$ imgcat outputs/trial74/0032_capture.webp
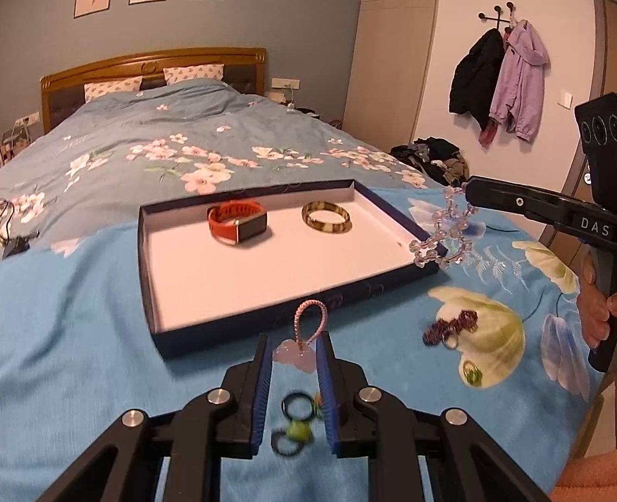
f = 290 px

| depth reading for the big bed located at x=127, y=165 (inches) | 21 |
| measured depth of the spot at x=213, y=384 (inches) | 7 |
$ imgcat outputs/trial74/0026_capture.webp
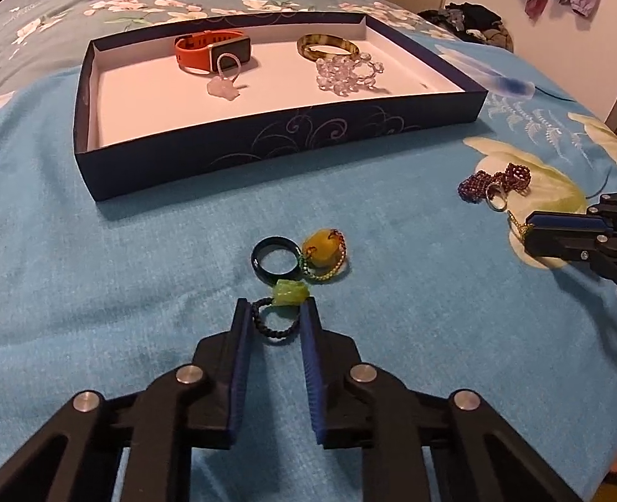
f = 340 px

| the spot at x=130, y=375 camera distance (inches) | 4 |
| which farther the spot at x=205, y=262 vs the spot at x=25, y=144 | spot at x=25, y=144 |
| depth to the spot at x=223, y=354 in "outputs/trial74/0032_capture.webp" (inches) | 7 |
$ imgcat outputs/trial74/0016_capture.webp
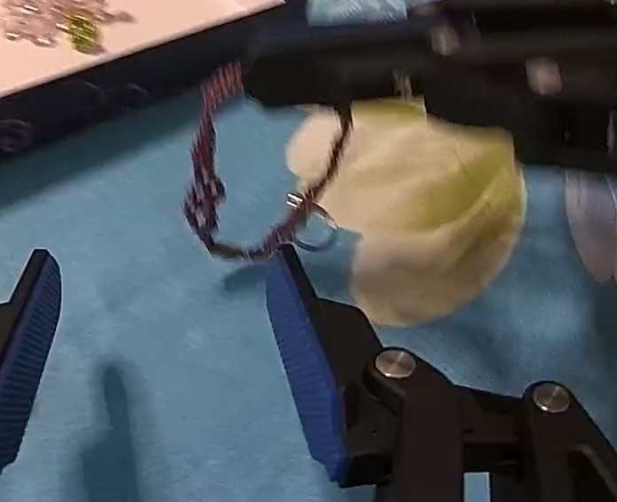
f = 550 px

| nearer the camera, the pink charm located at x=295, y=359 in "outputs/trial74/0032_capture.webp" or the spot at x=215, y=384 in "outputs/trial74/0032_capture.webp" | pink charm located at x=295, y=359 in "outputs/trial74/0032_capture.webp" |
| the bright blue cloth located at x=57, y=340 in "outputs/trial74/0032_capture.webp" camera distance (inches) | 6 |
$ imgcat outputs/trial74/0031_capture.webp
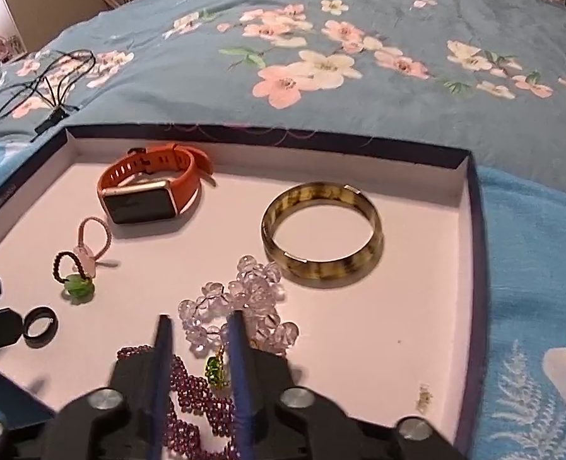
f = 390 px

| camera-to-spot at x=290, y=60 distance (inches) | 19 |
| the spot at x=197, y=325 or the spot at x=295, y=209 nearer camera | spot at x=197, y=325 |
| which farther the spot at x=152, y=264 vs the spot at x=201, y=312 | spot at x=152, y=264 |
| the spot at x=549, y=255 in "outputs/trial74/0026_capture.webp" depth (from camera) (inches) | 7 |
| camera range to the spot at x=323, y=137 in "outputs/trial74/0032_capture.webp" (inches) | 43 |
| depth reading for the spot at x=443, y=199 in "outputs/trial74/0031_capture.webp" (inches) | 8 |
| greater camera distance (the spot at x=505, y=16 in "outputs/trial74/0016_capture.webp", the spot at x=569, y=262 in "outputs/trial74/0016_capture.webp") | spot at x=569, y=262 in "outputs/trial74/0016_capture.webp" |
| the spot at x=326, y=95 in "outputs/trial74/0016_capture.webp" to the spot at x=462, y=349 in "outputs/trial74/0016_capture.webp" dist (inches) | 4 |
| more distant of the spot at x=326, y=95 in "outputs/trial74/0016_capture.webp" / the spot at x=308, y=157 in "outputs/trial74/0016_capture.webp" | spot at x=308, y=157 in "outputs/trial74/0016_capture.webp" |
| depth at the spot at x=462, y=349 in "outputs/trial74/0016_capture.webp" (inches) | 7 |
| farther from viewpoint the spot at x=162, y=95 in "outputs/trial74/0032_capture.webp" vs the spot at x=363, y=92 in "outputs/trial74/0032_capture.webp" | spot at x=363, y=92 in "outputs/trial74/0032_capture.webp" |
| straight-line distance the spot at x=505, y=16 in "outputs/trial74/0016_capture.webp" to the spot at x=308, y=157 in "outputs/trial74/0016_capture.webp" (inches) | 4 |
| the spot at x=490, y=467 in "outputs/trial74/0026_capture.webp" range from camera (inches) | 2 |
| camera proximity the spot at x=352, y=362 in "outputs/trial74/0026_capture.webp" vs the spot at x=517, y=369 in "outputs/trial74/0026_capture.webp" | spot at x=352, y=362 in "outputs/trial74/0026_capture.webp" |
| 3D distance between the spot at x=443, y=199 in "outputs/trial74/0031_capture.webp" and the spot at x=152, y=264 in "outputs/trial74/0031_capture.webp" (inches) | 7 |
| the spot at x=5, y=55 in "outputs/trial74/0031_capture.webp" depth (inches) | 72 |
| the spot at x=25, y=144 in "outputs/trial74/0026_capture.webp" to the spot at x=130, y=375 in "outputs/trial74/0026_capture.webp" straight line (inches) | 7 |
